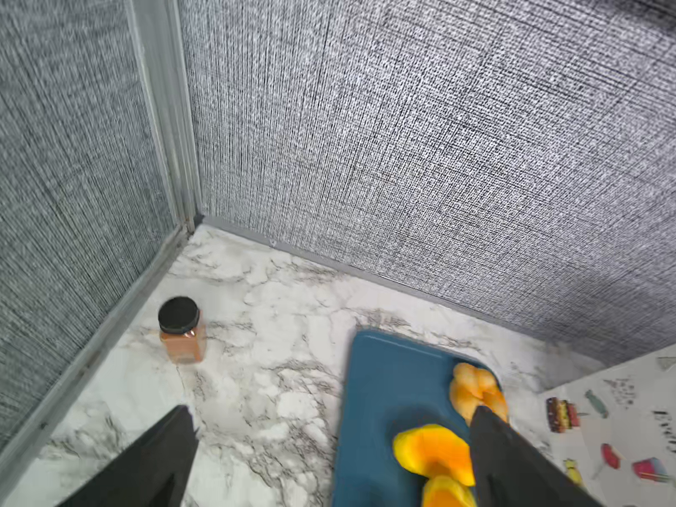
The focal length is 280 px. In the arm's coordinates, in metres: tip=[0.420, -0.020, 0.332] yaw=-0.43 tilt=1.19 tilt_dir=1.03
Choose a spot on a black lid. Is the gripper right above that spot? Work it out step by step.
Black lid: pixel (179, 309)
Spot straight below the gripper: (257, 487)
Error right in the image ≈ -0.118 m
Error up in the image ≈ 0.150 m
Image right, in the arm's axes = (cos(yaw), sin(yaw)) = (cos(-0.43), sin(-0.43)) = (0.909, -0.417)
Image up, in the arm's axes = (-sin(yaw), cos(yaw)) = (0.417, 0.909)
Move = error right · image right + error up · image up = -0.118 · (0.909, -0.417) + 0.150 · (0.417, 0.909) = (-0.045, 0.186) m
New position = tip + move = (0.420, -0.020) + (-0.045, 0.186) = (0.375, 0.166) m
Distance to move = √((-0.045)² + 0.186²) = 0.191 m
Lined up (within 0.02 m)? 0.191 ≥ 0.02, so no
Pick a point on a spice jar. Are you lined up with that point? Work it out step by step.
Spice jar: pixel (182, 335)
Spot straight below the gripper: (257, 487)
Error right in the image ≈ -0.112 m
Error up in the image ≈ 0.128 m
Image right, in the arm's axes = (cos(yaw), sin(yaw)) = (cos(-0.43), sin(-0.43)) = (0.909, -0.417)
Image up, in the arm's axes = (-sin(yaw), cos(yaw)) = (0.417, 0.909)
Move = error right · image right + error up · image up = -0.112 · (0.909, -0.417) + 0.128 · (0.417, 0.909) = (-0.048, 0.163) m
New position = tip + move = (0.420, -0.020) + (-0.048, 0.163) = (0.372, 0.143) m
Distance to move = √((-0.048)² + 0.163²) = 0.170 m
Lined up (within 0.02 m)? 0.170 ≥ 0.02, so no
